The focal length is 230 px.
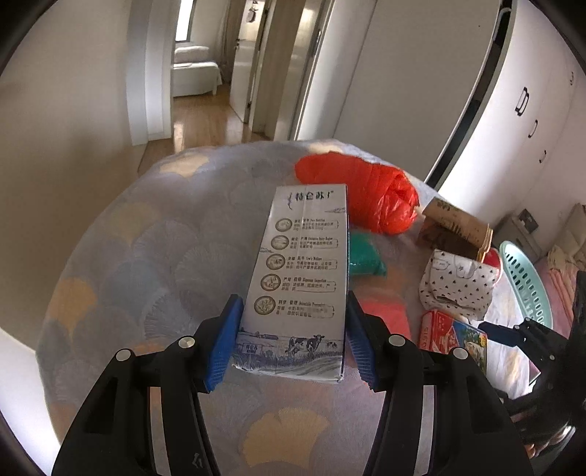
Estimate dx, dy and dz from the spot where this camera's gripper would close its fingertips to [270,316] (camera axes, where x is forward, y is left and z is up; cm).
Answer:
(-2.6, 1.1, -0.1)

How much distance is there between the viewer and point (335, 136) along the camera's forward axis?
0.965m

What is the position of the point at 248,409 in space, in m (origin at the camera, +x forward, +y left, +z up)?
(0.099, 0.025, -0.094)

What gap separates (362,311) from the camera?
0.308 ft

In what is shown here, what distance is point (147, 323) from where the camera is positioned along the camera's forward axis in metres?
0.114

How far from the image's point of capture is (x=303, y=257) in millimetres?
120

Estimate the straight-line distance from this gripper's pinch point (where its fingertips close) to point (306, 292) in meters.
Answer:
0.025

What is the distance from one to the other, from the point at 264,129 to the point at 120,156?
1.494 m

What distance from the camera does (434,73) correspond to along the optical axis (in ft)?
1.386

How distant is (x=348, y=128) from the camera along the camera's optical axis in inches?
34.46

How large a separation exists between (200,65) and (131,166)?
2.692m

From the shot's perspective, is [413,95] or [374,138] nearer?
[413,95]

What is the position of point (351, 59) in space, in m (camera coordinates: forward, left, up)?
(0.682, -0.244, 0.757)

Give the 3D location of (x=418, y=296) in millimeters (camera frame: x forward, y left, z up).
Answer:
(174, -112, -48)

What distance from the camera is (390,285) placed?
175mm

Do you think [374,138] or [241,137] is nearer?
[374,138]

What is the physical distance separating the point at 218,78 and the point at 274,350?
11.783 feet

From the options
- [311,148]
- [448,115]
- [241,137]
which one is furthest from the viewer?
[241,137]

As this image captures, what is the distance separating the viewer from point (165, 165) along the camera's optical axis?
0.671ft

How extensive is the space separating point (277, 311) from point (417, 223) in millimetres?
213

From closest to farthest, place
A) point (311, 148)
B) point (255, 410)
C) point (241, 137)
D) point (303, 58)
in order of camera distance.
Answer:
point (255, 410), point (311, 148), point (303, 58), point (241, 137)

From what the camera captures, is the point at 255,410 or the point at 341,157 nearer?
the point at 255,410

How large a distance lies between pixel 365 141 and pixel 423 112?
1.001 ft

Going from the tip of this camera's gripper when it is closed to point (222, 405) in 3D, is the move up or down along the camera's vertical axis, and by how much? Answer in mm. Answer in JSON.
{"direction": "down", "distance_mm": 57}

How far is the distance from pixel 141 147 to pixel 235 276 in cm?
209.5

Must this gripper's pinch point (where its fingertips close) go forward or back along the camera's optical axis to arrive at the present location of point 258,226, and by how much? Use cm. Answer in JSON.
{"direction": "forward", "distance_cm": 5.5}

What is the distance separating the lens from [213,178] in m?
0.208
